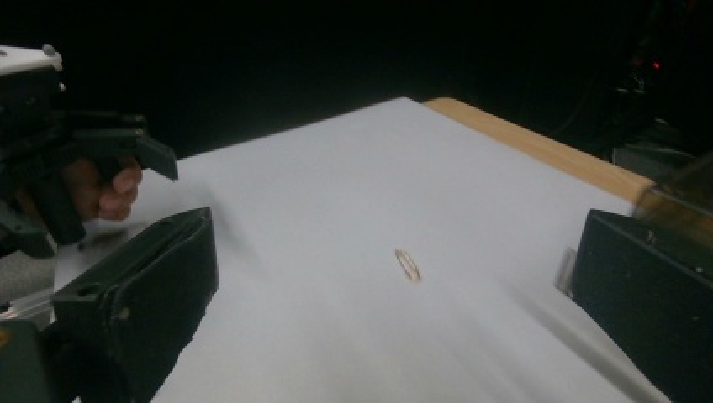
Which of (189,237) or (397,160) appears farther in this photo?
(397,160)

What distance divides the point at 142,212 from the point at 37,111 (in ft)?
0.483

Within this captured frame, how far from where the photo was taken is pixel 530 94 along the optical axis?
1344 mm

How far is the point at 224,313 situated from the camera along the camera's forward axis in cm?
28.0

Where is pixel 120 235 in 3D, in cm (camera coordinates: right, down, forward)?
(-23.0, 3.4, 35.5)

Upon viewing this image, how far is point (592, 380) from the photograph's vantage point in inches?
9.01

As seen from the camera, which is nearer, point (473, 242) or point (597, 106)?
point (473, 242)

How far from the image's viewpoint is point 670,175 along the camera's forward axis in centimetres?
22.2

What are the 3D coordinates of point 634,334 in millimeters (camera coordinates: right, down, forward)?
(57, 27, 74)

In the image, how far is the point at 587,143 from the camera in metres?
1.460

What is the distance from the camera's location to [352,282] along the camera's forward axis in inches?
11.84

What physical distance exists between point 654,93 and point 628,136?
0.231 meters

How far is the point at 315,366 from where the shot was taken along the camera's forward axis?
0.243 meters

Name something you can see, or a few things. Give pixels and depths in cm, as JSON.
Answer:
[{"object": "clip", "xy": [407, 266], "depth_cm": 31.3}]

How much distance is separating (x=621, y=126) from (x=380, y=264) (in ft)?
5.650

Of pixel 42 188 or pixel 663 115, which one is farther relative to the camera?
pixel 663 115

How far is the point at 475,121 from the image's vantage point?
579mm

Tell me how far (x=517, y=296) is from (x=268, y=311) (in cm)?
19.3
